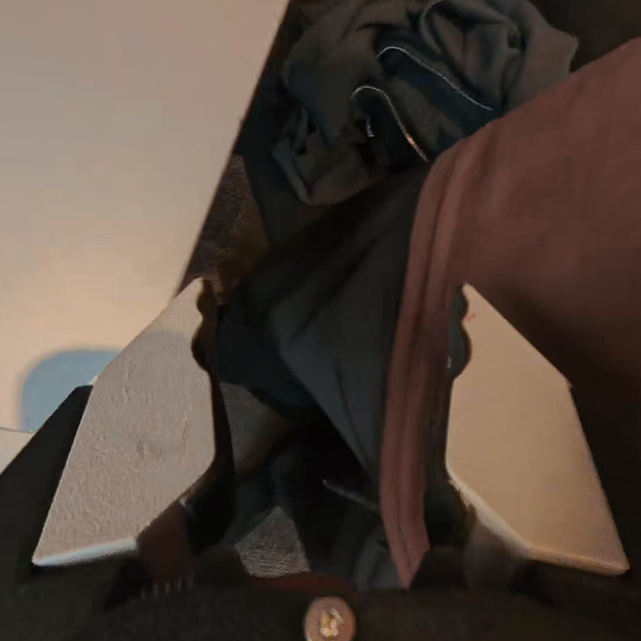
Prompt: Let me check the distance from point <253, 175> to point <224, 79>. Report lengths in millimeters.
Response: Around 375 mm.

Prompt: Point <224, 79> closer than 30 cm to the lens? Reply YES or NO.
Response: YES

